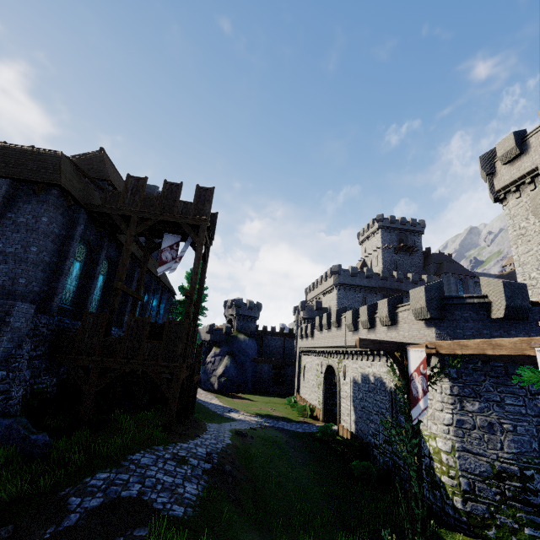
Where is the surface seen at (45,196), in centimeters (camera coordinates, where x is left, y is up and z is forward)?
(1085, 356, 1303)

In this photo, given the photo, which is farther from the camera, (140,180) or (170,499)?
(140,180)

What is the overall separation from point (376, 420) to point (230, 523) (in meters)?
16.1

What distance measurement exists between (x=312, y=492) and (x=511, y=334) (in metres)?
12.7

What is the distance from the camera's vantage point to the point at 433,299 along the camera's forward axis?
15055 mm

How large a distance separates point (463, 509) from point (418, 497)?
8.65 meters

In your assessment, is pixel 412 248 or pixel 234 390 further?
pixel 412 248

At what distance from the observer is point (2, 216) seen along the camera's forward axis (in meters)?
12.5

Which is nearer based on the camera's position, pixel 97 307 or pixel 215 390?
pixel 97 307

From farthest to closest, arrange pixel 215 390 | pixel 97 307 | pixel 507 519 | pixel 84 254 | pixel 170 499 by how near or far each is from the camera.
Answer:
pixel 215 390 → pixel 97 307 → pixel 84 254 → pixel 507 519 → pixel 170 499

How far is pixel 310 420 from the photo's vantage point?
3156cm

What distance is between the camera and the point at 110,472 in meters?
8.49

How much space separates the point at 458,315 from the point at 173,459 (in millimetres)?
15149

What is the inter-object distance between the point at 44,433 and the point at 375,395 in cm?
2024

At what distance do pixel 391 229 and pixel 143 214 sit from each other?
57.7 meters

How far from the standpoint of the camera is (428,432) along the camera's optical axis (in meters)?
15.1

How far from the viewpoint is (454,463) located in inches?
527

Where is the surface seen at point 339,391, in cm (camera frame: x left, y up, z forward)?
(-708, -1231, 2745)

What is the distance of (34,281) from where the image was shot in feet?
41.0

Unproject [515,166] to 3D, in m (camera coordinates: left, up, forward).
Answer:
(-17.56, 7.41, 19.34)

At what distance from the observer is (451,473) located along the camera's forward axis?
13.4 metres

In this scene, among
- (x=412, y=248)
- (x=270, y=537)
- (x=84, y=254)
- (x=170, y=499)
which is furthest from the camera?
(x=412, y=248)

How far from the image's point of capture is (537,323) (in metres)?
13.4
